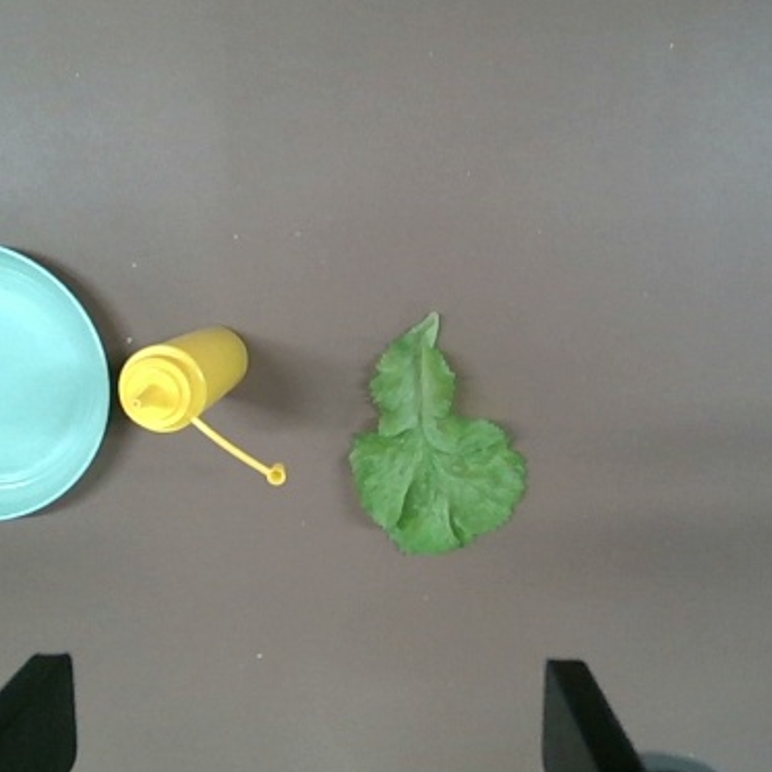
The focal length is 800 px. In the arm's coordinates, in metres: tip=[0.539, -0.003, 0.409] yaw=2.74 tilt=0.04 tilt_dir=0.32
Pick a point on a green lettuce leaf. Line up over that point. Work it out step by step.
Green lettuce leaf: pixel (439, 474)
Spot straight below the gripper: (366, 388)
Offset right in the picture ≈ 0.051 m
Offset up in the picture ≈ -0.061 m
Picture right, in the arm's axes = (cos(yaw), sin(yaw)) = (cos(2.74), sin(2.74)) = (-0.920, 0.391)
Picture up, in the arm's axes = (-sin(yaw), cos(yaw)) = (-0.391, -0.920)
Move = offset right × picture right + offset up × picture up = 0.051 × (-0.920, 0.391) + (-0.061) × (-0.391, -0.920) = (-0.023, 0.076) m
New position = tip + move = (0.539, -0.003) + (-0.023, 0.076) = (0.516, 0.073) m
Length of the move = √((-0.023)² + 0.076²) = 0.079 m
Lined up already (within 0.02 m)? 0.079 ≥ 0.02, so no
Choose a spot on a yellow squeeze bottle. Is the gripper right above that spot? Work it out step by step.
Yellow squeeze bottle: pixel (179, 377)
Spot straight below the gripper: (366, 388)
Offset right in the picture ≈ -0.094 m
Offset up in the picture ≈ 0.027 m
Picture right, in the arm's axes = (cos(yaw), sin(yaw)) = (cos(2.74), sin(2.74)) = (-0.920, 0.391)
Picture up, in the arm's axes = (-sin(yaw), cos(yaw)) = (-0.391, -0.920)
Move = offset right × picture right + offset up × picture up = -0.094 × (-0.920, 0.391) + 0.027 × (-0.391, -0.920) = (0.076, -0.062) m
New position = tip + move = (0.539, -0.003) + (0.076, -0.062) = (0.615, -0.065) m
Length of the move = √(0.076² + (-0.062)²) = 0.098 m
Lined up (within 0.02 m)? 0.098 ≥ 0.02, so no
